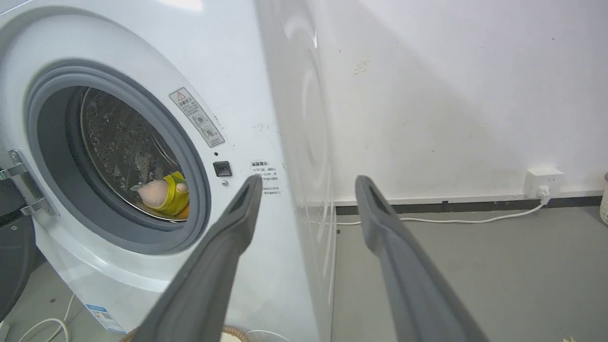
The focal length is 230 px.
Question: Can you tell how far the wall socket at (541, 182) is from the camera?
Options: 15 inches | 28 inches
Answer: 28 inches

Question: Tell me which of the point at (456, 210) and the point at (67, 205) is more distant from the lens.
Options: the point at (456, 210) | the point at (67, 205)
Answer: the point at (456, 210)

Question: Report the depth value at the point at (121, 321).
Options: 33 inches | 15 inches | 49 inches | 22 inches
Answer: 22 inches

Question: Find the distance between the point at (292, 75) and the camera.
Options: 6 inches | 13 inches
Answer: 13 inches

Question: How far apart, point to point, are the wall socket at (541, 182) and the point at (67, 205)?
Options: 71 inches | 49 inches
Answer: 49 inches

